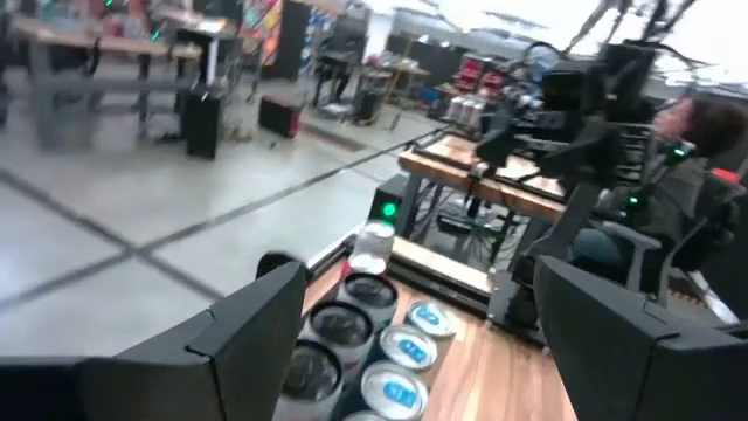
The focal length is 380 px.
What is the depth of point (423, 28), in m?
5.029
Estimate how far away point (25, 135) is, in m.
2.837
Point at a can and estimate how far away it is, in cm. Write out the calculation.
Pixel: (339, 326)
Edges: (315, 305), (365, 359)
Size in the image = sqrt((365 - 315)^2 + (359 - 305)^2) = 74 px
Actual size: about 5.9 cm
Distance = focal length * actual size / size in the image = 380 * 5.9 / 74 = 30.3 cm
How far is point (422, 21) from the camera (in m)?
5.008
